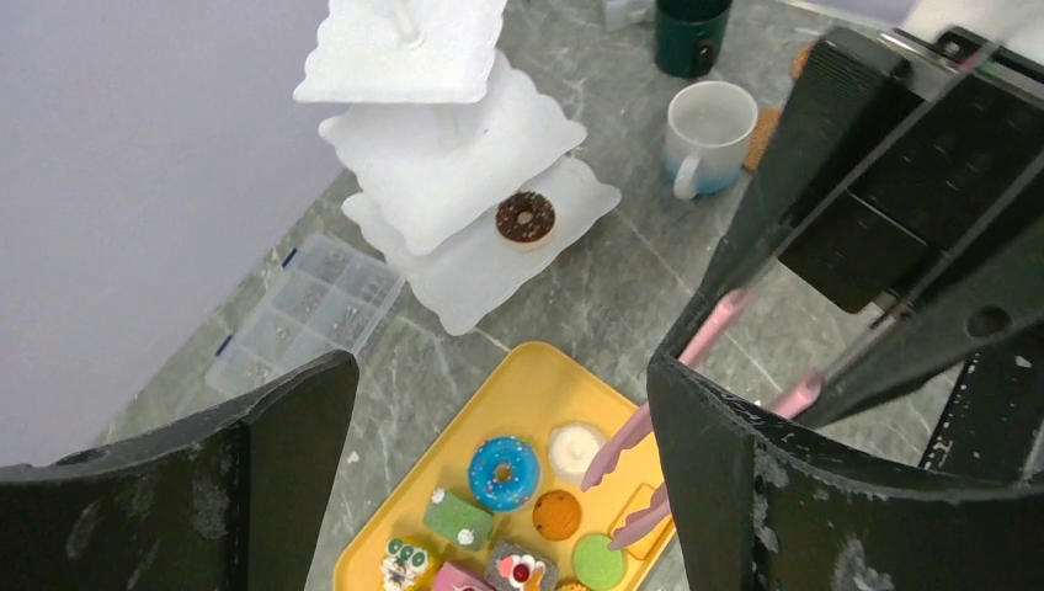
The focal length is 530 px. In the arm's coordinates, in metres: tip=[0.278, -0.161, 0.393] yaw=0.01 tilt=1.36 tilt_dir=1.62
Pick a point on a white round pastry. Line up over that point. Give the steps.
White round pastry: pixel (578, 440)
Where the gripper would land: (585, 504)
Offset right in the image ~ -0.002 m
Offset up in the image ~ 0.052 m
Image right, in the arm's axes = (cos(yaw), sin(yaw)) = (cos(0.01), sin(0.01)) = (1.000, 0.010)
Image up, in the arm's axes = (-sin(yaw), cos(yaw)) = (-0.010, 1.000)
Move = offset right * image right + offset up * image up = -0.002 * (1.000, 0.010) + 0.052 * (-0.010, 1.000) = (-0.003, 0.052) m
Target = tip + move = (0.278, -0.161) + (-0.003, 0.052) = (0.275, -0.109) m
Distance to move = sqrt((-0.003)**2 + 0.052**2) = 0.052 m
Lined up before moving (within 0.02 m)? 0.052 >= 0.02, so no
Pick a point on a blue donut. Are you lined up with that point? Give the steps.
Blue donut: pixel (505, 462)
Where the gripper would land: (585, 504)
Offset right in the image ~ -0.071 m
Offset up in the image ~ 0.035 m
Image right, in the arm's axes = (cos(yaw), sin(yaw)) = (cos(0.01), sin(0.01)) = (1.000, 0.010)
Image up, in the arm's axes = (-sin(yaw), cos(yaw)) = (-0.010, 1.000)
Move = offset right * image right + offset up * image up = -0.071 * (1.000, 0.010) + 0.035 * (-0.010, 1.000) = (-0.071, 0.034) m
Target = tip + move = (0.278, -0.161) + (-0.071, 0.034) = (0.207, -0.127) m
Distance to move = sqrt((-0.071)**2 + 0.034**2) = 0.079 m
Lined up (within 0.02 m)? 0.079 >= 0.02, so no
